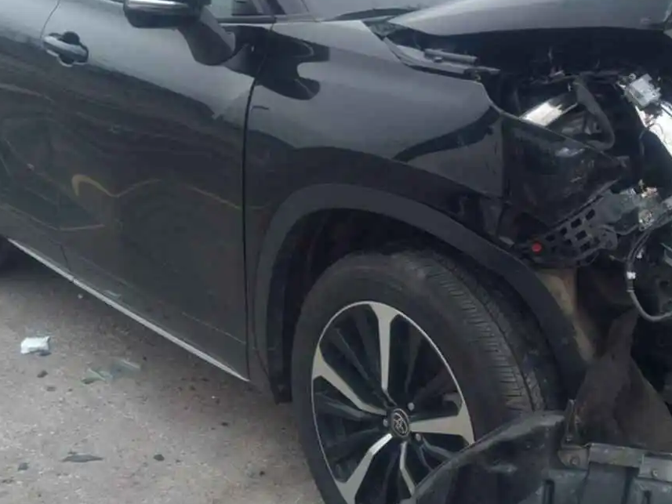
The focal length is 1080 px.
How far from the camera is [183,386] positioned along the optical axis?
4126mm

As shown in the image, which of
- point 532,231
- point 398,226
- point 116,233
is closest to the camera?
point 532,231

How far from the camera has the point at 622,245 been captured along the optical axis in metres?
2.31

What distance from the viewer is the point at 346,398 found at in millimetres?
2910

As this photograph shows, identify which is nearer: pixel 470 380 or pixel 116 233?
pixel 470 380

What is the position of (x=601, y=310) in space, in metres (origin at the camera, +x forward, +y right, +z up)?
(2.46, 0.62, -0.14)

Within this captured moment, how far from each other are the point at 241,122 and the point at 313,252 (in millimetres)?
402

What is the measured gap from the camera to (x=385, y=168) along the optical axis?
2.59 metres

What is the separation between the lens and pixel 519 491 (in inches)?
87.2

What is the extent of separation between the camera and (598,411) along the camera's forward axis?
7.59 ft

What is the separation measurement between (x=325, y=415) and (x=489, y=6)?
1.21 metres

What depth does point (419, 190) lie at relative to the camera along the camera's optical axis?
253 centimetres

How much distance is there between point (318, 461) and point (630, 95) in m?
1.35

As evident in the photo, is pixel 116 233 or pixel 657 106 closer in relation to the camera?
pixel 657 106

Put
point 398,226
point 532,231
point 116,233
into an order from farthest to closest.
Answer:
1. point 116,233
2. point 398,226
3. point 532,231

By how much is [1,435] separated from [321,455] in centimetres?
137

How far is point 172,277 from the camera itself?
3.44 metres

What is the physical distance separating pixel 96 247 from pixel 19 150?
0.57 meters

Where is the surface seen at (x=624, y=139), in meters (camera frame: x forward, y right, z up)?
(2.42, 0.66, 0.26)

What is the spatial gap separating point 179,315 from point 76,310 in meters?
1.54

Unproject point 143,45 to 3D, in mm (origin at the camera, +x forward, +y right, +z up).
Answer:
(3344, -574, 626)

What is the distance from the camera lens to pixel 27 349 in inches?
176
